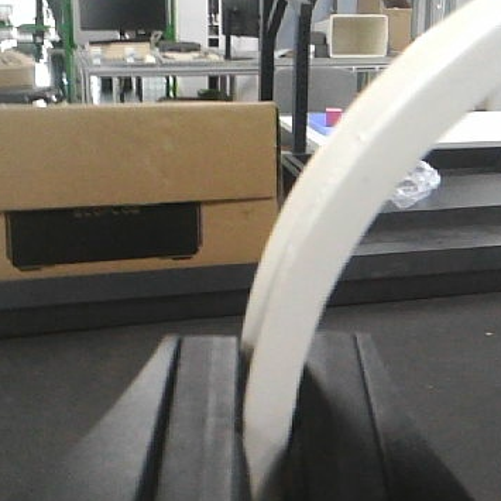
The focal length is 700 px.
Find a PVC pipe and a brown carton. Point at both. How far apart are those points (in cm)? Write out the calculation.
PVC pipe: at (291, 299), depth ≈ 8.6 cm
Brown carton: at (88, 192), depth ≈ 90.0 cm
Offset across the image ≈ 21.6 cm
Depth offset = 90.0 − 8.6 = 81.4 cm
Distance = √(offset across the image² + depth offset²) = √(21.6² + 81.4²) = 84.2 cm
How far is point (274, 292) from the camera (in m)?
0.085
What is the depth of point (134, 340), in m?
0.902
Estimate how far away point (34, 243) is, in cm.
90.0
